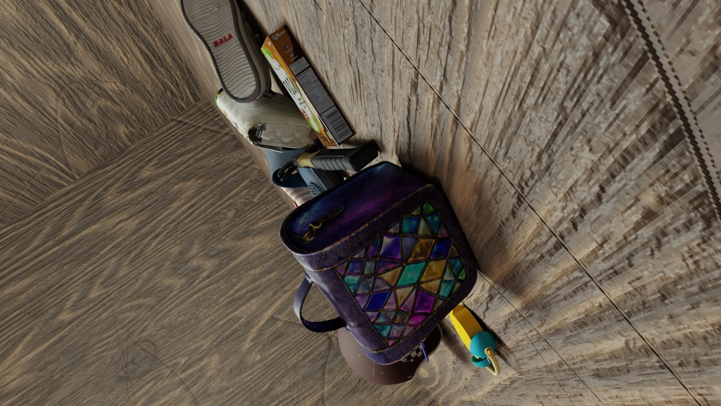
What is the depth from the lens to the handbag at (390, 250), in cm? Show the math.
Edge pixels: (295, 313), (457, 220)
Real size parallel to the image plane ≈ 23.6 cm
Apparent size = √((457 − 295)² + (313 − 220)²) = 187 px
Focal length ≈ 520 px
Depth = focal length × real size ÷ apparent size = 520 × 23.6 ÷ 187 = 65.6 cm
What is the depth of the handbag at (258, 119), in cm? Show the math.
Edge pixels: (215, 96), (311, 141)
Real size parallel to the image plane ≈ 20.5 cm
Apparent size = √((311 − 215)² + (141 − 96)²) = 106 px
Depth = focal length × real size ÷ apparent size = 520 × 20.5 ÷ 106 = 100.6 cm
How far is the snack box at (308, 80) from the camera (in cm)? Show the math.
Edge pixels: (270, 33), (340, 143)
Real size parallel to the image plane ≈ 20.2 cm
Apparent size = √((340 − 270)² + (143 − 33)²) = 130 px
Depth = focal length × real size ÷ apparent size = 520 × 20.2 ÷ 130 = 80.8 cm
